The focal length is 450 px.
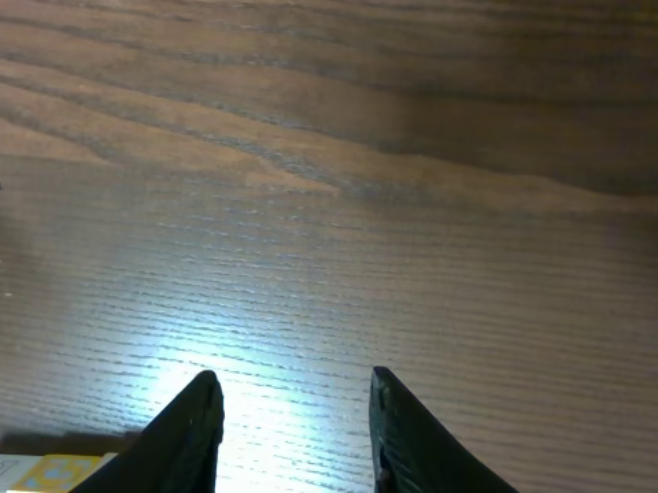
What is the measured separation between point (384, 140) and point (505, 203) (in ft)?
0.194

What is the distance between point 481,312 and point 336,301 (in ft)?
0.212

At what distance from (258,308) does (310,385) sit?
43 mm

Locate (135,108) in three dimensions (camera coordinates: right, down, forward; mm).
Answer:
(-89, -63, 196)

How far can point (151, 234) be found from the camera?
0.655ft

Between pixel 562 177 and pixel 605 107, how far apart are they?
0.034 meters

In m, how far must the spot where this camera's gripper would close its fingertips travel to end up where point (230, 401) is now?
0.124

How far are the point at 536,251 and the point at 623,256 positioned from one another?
1.43 inches

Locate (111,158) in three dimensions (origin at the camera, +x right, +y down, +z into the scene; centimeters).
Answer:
(-10.1, -4.1, 19.7)

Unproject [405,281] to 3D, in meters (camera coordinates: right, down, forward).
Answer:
(0.033, 0.016, 0.203)

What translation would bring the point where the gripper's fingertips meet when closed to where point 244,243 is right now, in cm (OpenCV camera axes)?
(-2.9, -3.6, 10.6)

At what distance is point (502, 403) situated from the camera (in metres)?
0.208

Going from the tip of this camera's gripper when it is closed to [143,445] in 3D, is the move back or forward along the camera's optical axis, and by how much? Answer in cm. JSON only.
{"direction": "back", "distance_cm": 3.4}

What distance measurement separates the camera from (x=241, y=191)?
19.9cm

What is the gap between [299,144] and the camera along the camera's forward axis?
19.8 centimetres

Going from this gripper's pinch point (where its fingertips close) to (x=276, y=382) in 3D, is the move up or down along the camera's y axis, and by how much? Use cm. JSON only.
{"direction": "down", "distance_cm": 2.9}

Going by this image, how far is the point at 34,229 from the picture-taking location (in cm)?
19.9

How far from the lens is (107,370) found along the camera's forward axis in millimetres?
204

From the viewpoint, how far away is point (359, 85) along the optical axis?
197mm

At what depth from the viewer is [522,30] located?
196 mm

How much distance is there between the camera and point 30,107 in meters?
0.194

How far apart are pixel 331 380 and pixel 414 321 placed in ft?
0.153
